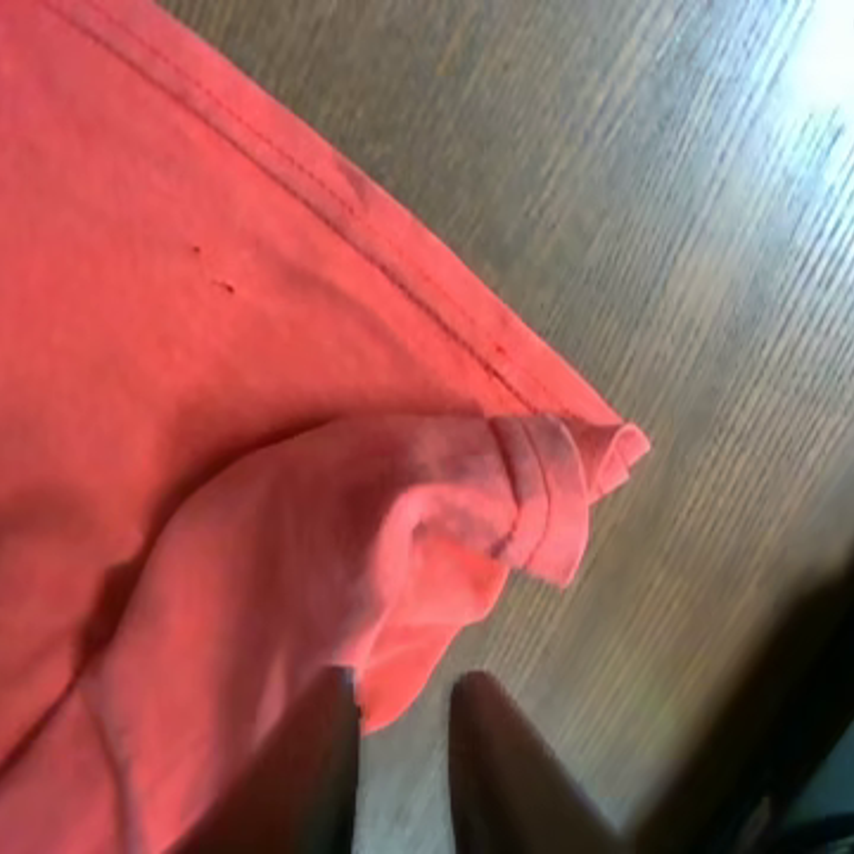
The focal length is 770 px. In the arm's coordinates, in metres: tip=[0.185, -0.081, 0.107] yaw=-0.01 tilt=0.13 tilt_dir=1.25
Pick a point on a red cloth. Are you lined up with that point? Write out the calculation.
Red cloth: pixel (53, 311)
Going straight down, the gripper lands at: (390, 521)
Error right in the picture: about -0.085 m
Error up in the picture: about 0.030 m
Picture right, in the arm's axes = (cos(yaw), sin(yaw)) = (cos(-0.01), sin(-0.01)) = (1.000, -0.010)
Picture up, in the arm's axes = (-sin(yaw), cos(yaw)) = (0.010, 1.000)
Move = error right * picture right + error up * picture up = -0.085 * (1.000, -0.010) + 0.030 * (0.010, 1.000) = (-0.085, 0.031) m
Target = tip + move = (0.185, -0.081) + (-0.085, 0.031) = (0.100, -0.050) m
Distance to move = sqrt((-0.085)^2 + 0.031^2) = 0.090 m
Lined up (within 0.02 m)? 0.090 >= 0.02, so no
